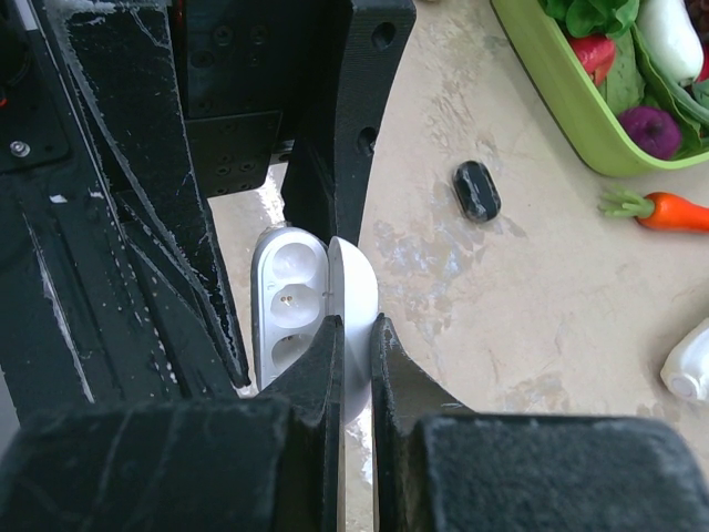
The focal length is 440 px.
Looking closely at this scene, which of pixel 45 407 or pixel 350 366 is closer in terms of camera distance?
pixel 350 366

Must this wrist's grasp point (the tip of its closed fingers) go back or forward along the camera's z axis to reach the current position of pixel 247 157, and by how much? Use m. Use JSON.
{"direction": "forward", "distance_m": 0.019}

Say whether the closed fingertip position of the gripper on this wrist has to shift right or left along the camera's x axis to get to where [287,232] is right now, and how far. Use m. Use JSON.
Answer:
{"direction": "left", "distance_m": 0.023}

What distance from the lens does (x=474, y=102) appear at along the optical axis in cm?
50.0

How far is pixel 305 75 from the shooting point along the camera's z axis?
0.141 metres

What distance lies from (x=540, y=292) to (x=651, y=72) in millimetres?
287

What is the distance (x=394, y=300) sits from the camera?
1.393ft

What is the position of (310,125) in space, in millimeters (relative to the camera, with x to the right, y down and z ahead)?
(-17, -47, 140)

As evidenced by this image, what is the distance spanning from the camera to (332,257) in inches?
5.74

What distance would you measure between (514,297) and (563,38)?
27.3 centimetres

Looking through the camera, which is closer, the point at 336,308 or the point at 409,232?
the point at 336,308

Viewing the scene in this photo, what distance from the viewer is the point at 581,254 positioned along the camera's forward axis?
0.490m

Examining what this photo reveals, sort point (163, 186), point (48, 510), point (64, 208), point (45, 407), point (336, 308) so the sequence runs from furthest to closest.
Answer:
point (64, 208) → point (45, 407) → point (336, 308) → point (163, 186) → point (48, 510)

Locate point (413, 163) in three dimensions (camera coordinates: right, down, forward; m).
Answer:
(0.054, -0.116, 0.463)

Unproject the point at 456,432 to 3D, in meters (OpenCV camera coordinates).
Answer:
(0.007, 0.012, 0.032)

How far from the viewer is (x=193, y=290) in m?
0.138

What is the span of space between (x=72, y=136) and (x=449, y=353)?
39.7cm

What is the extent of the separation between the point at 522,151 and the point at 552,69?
0.092m

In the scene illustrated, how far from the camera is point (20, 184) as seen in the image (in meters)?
0.361

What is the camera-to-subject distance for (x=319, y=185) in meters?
0.145

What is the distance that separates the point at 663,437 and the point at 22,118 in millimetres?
480

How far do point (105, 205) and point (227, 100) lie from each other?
0.988 feet

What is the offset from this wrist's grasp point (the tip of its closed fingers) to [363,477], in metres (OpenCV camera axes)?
(0.002, 0.162, 0.233)

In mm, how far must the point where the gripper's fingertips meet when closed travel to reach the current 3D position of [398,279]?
283

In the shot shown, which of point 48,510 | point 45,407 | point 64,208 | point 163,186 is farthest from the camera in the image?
point 64,208

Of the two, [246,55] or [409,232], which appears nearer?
[246,55]

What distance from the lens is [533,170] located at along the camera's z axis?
49.9cm
